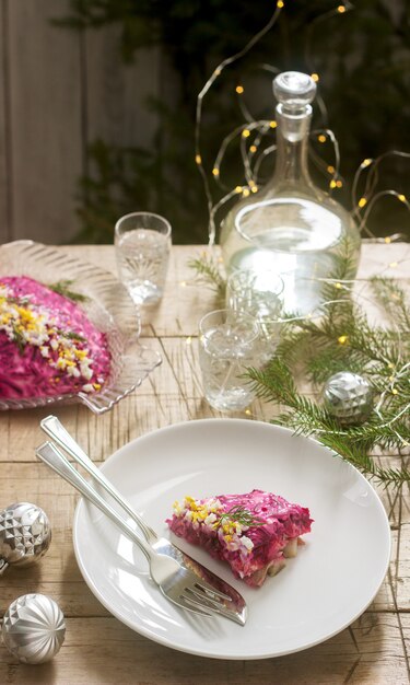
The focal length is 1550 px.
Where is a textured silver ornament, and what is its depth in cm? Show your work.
Position in the image: (348, 397)
Endpoints: (335, 373), (361, 422)
Apparent size = sqrt((361 - 335)^2 + (422 - 373)^2) = 55 px
Real size: about 4.5 cm
Depth = focal length * real size / apparent size = 1550 * 4.5 / 55 = 126.8 cm
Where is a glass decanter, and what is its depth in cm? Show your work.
Position in the image: (290, 211)
Endpoints: (290, 71), (294, 312)
Apparent size = sqrt((294 - 290)^2 + (312 - 71)^2) = 241 px
Real size: about 21.7 cm
Depth = focal length * real size / apparent size = 1550 * 21.7 / 241 = 139.6 cm
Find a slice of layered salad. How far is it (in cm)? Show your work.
Position in the image: (244, 531)
Endpoints: (167, 519), (302, 541)
Apparent size = sqrt((302 - 167)^2 + (541 - 519)^2) = 137 px
Real size: about 9.8 cm
Depth = focal length * real size / apparent size = 1550 * 9.8 / 137 = 110.9 cm
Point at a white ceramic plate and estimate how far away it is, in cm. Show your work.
Position in the image: (239, 469)
Endpoints: (75, 518), (388, 553)
Apparent size = sqrt((388 - 75)^2 + (553 - 518)^2) = 315 px
Real size: about 23.1 cm
Depth = focal length * real size / apparent size = 1550 * 23.1 / 315 = 113.7 cm
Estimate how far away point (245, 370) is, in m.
1.28
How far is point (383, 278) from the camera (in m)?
1.45
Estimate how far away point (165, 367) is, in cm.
133.7
